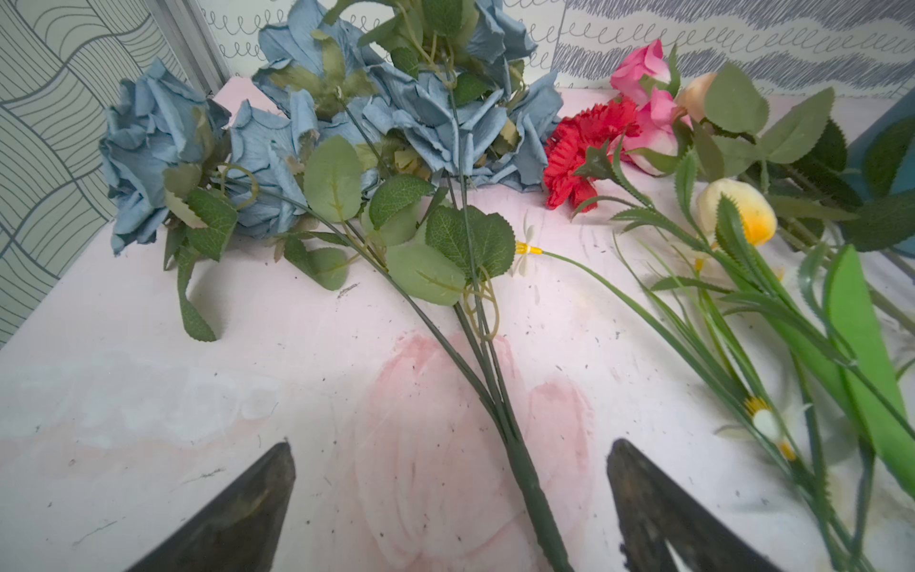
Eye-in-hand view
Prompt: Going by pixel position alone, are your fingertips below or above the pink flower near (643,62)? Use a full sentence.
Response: The fingertips appear below the pink flower near (643,62) in the photo.

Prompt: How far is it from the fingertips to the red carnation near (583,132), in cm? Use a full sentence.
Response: The red carnation near (583,132) sits 19.1 cm from the gripper's fingertips.

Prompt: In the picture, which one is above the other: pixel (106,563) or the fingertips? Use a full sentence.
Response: The fingertips appear above pixel (106,563) in the picture.

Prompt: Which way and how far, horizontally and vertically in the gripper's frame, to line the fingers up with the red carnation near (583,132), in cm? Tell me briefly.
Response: It's 8.3 cm right and 7.4 cm up.

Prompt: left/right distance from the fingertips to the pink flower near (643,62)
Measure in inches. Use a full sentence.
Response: Lining my fingers up with the pink flower near (643,62) takes a sideways move of 6.9 in right.

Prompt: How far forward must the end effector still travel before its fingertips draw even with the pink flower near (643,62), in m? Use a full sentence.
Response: Counting only the direction the gripper points, the pink flower near (643,62) is ahead of the jaw tips by 0.277 m.

